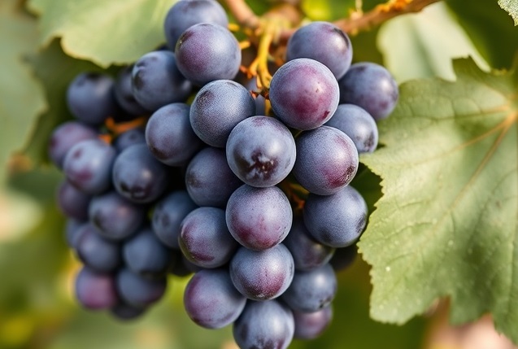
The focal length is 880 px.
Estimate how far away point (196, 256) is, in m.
0.22
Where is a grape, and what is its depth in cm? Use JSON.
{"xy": [304, 93], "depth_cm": 20.8}
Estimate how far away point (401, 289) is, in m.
0.24
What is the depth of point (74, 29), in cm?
26.8
